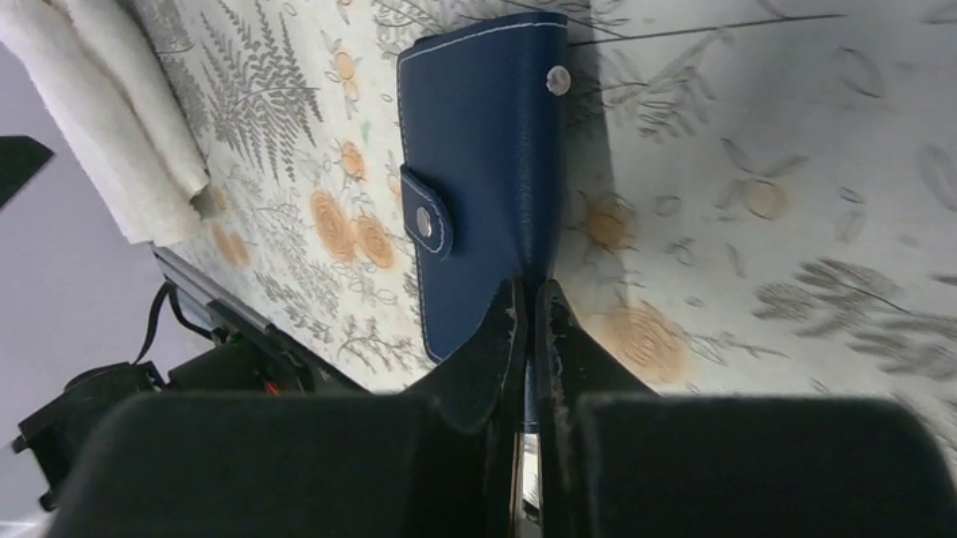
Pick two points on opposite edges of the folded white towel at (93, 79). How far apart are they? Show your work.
Actual span ≈ 8.4 cm
Opposite edges: (47, 110), (148, 45)
Span in pixels = √((148 − 47)² + (110 − 45)²) = 120 px
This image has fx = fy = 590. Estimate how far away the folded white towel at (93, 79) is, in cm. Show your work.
Depth = focal length × actual span / span in pixels = 590 × 8.4 / 120 = 41.3 cm
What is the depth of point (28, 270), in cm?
60.5
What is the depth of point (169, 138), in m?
0.398
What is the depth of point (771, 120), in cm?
12.3
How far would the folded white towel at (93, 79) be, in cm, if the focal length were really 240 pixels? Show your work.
Depth = focal length × actual span / span in pixels = 240 × 8.4 / 120 = 16.8 cm
